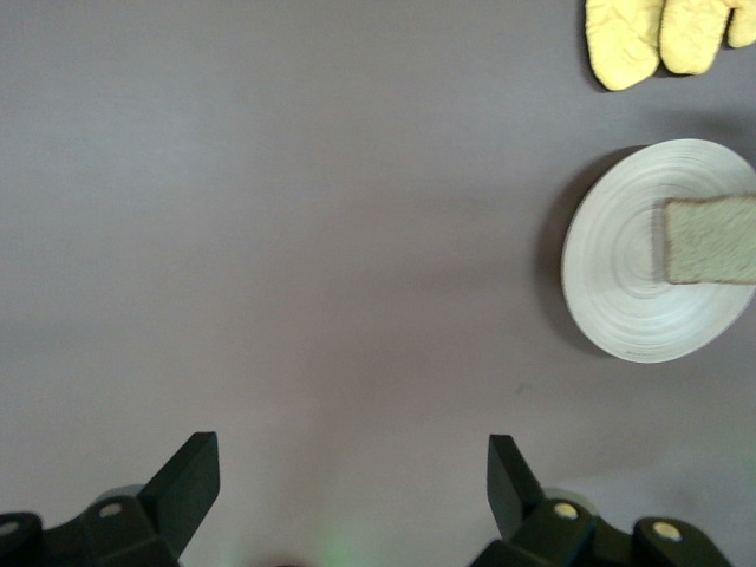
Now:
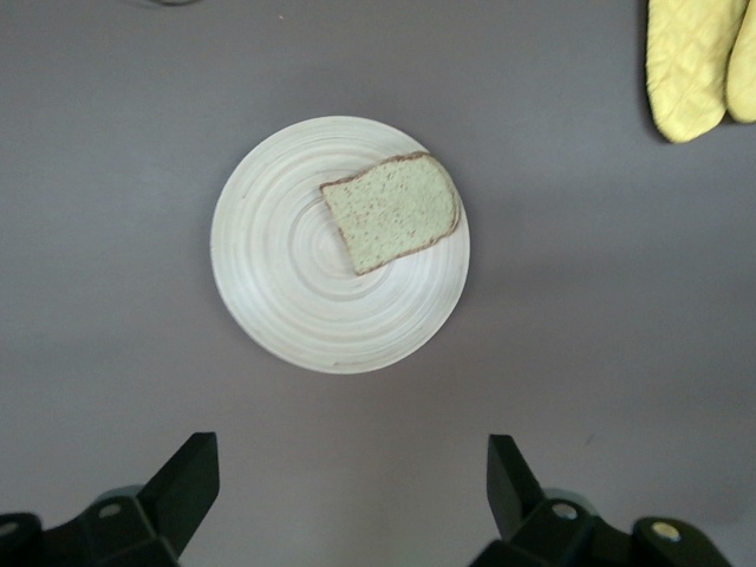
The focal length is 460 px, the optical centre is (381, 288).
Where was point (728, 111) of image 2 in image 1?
[662, 61]
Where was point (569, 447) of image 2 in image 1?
[502, 395]
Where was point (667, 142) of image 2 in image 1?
[604, 89]
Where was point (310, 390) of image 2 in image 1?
[238, 336]
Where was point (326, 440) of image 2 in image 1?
[256, 388]
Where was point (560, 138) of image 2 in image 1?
[499, 80]
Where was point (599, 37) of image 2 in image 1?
out of view
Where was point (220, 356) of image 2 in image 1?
[140, 298]
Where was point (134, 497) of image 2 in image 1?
on the gripper
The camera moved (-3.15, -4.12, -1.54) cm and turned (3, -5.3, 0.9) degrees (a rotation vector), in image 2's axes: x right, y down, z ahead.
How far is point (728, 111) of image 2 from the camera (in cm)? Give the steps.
Same point in image 1: (662, 61)
Lens distortion: small
With the camera's turn undone = (662, 61) rotated by (-3, 5.3, -0.9) degrees = (712, 72)
Parallax in y = 72 - 111 = -39 px
Pixels from centre = 72 - 288 = -216 px
Depth = (focal length · move down - pixels from centre · move ahead) / parallax = (460 · (-4.12) - (-216) · (-1.54)) / (-39) = (-1895.2 - 332.64) / (-39) = -2227.84 / (-39) = 57.1 cm
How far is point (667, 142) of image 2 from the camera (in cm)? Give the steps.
Same point in image 1: (604, 89)
Lens distortion: small
With the camera's turn undone = (604, 89) rotated by (-3, 5.3, -0.9) degrees = (650, 104)
Parallax in y = 104 - 142 = -38 px
Pixels from centre = 104 - 288 = -184 px
Depth = (focal length · move down - pixels from centre · move ahead) / parallax = (460 · (-4.12) - (-184) · (-1.54)) / (-38) = (-1895.2 - 283.36) / (-38) = -2178.56 / (-38) = 57.3 cm
